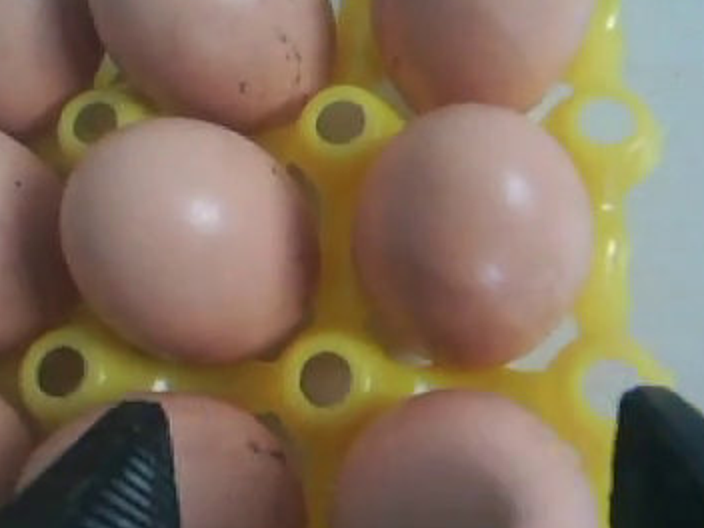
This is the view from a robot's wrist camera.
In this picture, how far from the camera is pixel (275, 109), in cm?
Approximately 18.2 cm.
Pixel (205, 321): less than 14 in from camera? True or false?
True.
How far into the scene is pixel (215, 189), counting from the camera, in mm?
Approximately 157 mm.
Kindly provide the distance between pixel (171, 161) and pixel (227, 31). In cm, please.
Approximately 2.8 cm.
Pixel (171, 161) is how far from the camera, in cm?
Approximately 15.8 cm.
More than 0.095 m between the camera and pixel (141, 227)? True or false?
True.
